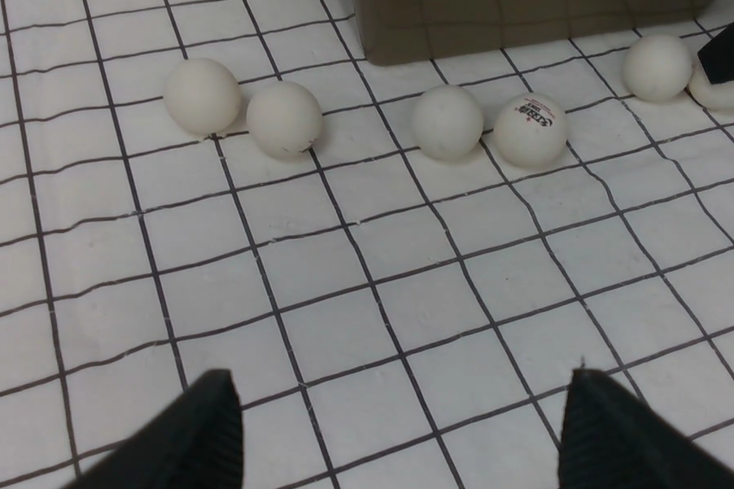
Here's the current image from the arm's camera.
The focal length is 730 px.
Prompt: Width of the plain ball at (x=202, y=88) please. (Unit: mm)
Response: 41

